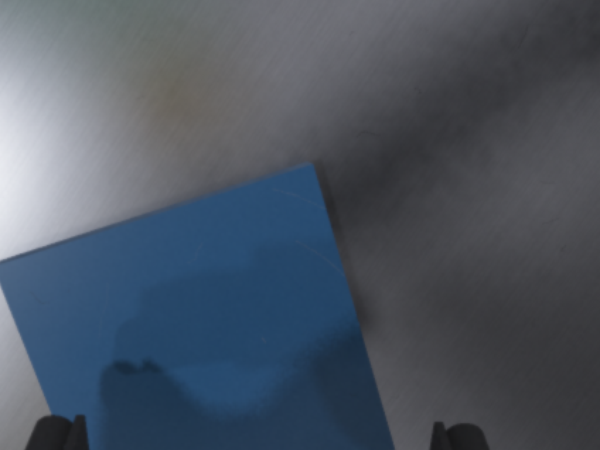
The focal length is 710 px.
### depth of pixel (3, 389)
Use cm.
17

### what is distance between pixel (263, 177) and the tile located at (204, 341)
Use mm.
42

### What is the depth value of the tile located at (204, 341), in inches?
7

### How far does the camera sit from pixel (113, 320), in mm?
165

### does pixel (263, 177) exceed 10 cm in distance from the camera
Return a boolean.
True

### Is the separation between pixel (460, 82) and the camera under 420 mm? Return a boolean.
True

